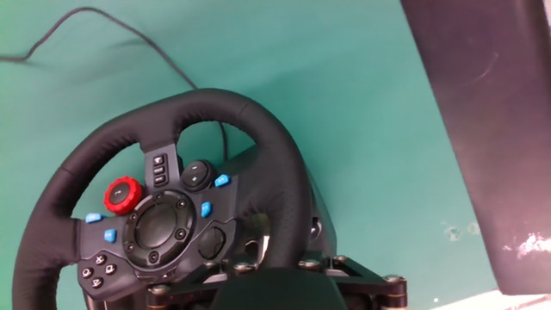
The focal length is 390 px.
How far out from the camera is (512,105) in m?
0.476

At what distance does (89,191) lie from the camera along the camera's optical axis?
0.502 m

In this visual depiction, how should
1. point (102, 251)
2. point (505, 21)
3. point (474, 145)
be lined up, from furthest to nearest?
1. point (474, 145)
2. point (505, 21)
3. point (102, 251)

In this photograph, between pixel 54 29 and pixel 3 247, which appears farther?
pixel 3 247

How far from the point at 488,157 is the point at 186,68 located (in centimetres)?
39.7

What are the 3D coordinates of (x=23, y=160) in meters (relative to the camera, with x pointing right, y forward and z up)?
(-0.321, 0.490, 0.000)

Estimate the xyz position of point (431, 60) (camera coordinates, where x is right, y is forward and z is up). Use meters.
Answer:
(0.186, 0.476, 0.122)

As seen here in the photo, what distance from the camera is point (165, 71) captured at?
0.479 meters

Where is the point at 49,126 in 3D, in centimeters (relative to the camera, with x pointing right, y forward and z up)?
(-28.5, 48.5, 4.3)

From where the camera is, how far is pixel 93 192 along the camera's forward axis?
502 millimetres

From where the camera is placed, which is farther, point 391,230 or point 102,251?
point 391,230

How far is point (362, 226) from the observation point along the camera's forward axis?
52.0 centimetres

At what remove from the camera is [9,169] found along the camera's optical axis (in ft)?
1.611

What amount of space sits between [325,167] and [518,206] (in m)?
0.259

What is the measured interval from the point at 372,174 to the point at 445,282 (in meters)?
0.188

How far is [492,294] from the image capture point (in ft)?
1.792

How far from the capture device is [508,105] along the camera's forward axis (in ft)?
1.566

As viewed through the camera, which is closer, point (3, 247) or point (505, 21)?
point (505, 21)

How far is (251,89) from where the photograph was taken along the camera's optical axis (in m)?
0.485

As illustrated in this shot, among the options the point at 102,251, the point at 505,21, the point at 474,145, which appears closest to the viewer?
the point at 102,251

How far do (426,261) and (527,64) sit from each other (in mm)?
277

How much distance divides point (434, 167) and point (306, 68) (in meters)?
0.209
